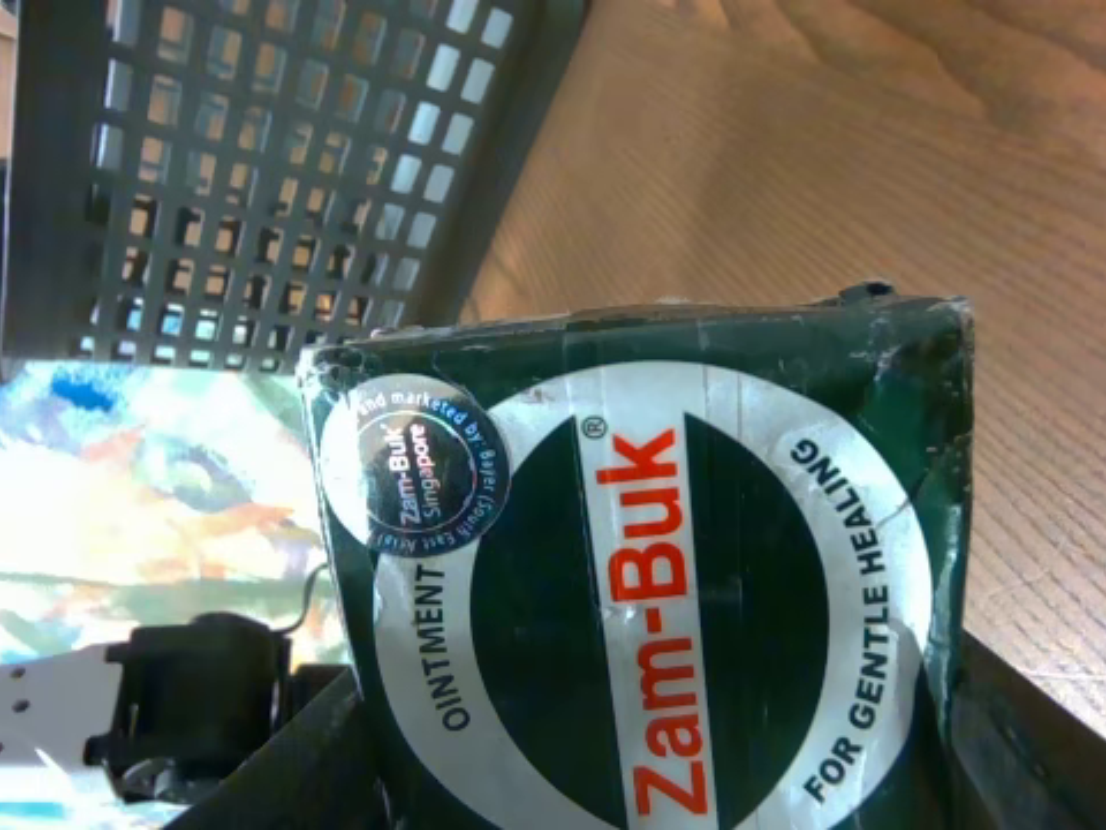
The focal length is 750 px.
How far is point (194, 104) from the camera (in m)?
0.415
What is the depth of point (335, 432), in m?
0.068
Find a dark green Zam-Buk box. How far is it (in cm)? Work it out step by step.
Location: (646, 492)
Edges: (333, 566), (964, 555)
Apparent size = sqrt((964 - 333)^2 + (566 - 555)^2) = 631 px
Physical size ≈ 6.0 cm
Depth = focal length * physical size / apparent size = 750 * 6.0 / 631 = 7.1 cm
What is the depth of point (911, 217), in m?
0.220
